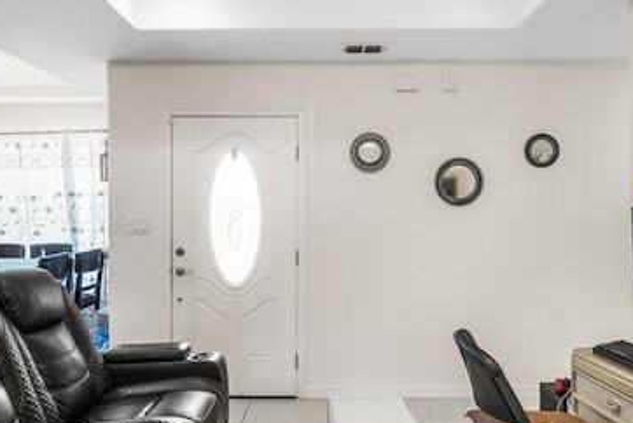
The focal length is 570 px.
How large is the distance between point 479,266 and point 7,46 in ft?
11.9

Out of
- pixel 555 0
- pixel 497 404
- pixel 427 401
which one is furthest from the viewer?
pixel 427 401

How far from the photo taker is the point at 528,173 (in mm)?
4141

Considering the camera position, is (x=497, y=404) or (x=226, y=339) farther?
(x=226, y=339)

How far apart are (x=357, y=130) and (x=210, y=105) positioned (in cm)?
108

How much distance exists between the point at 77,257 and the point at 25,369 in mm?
3198

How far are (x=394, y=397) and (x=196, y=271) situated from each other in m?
1.67

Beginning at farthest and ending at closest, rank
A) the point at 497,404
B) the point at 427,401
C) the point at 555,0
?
the point at 427,401 → the point at 555,0 → the point at 497,404

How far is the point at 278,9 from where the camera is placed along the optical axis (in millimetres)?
3379

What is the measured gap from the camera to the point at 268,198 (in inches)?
163

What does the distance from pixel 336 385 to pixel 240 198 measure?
151 centimetres

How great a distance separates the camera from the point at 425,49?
12.5ft

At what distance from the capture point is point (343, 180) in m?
4.14

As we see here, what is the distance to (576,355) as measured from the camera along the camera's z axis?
2572 millimetres

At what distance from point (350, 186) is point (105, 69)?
2.19 m

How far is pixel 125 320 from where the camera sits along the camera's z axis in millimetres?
4141

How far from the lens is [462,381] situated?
13.7 feet

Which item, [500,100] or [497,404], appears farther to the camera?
[500,100]

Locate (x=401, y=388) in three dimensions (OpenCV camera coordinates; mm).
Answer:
(606, 1260, 4171)

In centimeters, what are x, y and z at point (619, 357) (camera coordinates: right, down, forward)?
(118, 56, 226)

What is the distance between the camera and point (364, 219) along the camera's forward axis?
4154 mm

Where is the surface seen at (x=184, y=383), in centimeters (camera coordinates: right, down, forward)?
(-65, 85, 288)
